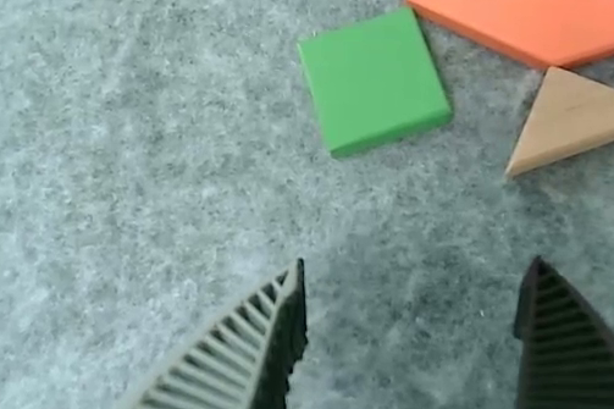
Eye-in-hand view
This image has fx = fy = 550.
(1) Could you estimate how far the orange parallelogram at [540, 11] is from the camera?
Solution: 0.147 meters
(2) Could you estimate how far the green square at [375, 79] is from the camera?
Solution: 0.144 meters
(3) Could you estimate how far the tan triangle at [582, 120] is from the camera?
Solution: 0.138 meters
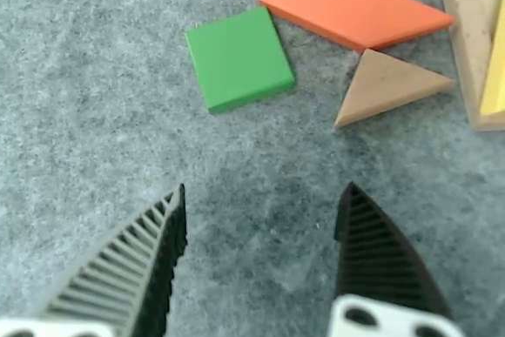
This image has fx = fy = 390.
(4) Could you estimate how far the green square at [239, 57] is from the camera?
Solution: 0.143 meters
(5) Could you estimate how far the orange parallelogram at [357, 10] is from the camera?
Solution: 0.147 meters
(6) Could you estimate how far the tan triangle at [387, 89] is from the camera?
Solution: 0.137 meters
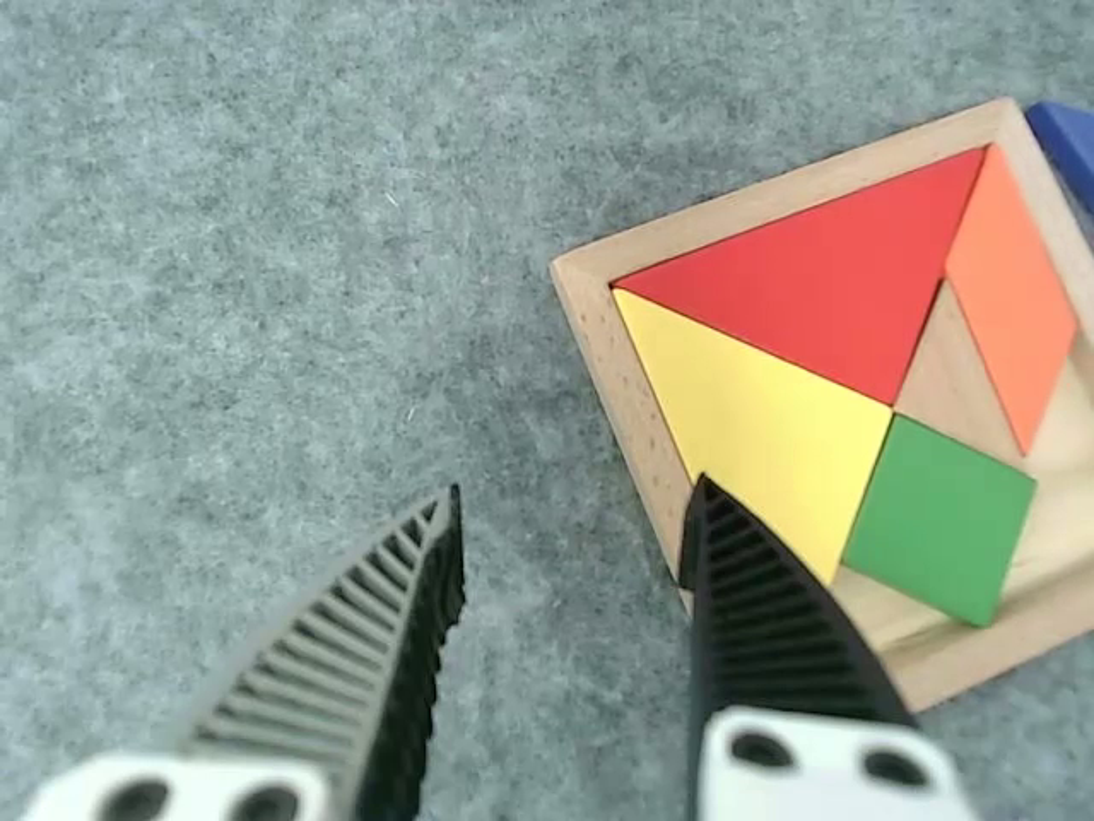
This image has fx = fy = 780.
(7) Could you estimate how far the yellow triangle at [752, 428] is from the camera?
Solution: 0.161 meters
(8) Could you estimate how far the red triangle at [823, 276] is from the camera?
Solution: 0.166 meters
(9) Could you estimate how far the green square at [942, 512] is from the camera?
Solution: 0.161 meters
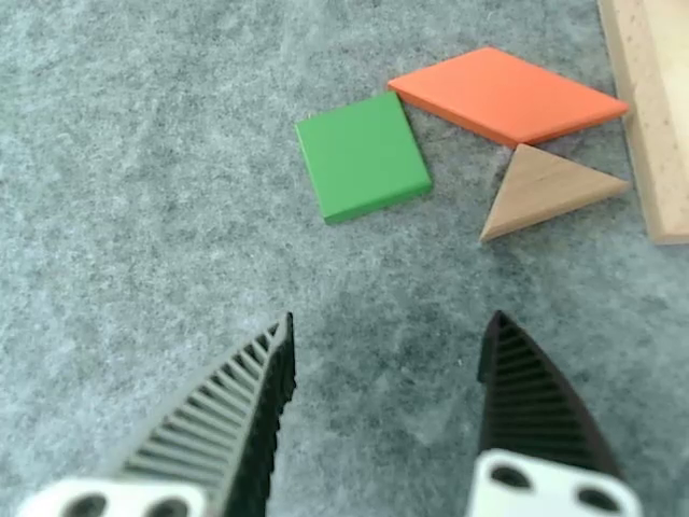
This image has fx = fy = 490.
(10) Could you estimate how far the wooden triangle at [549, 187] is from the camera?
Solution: 0.137 meters
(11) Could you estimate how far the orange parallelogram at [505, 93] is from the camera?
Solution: 0.147 meters
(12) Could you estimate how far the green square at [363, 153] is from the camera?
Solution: 0.144 meters
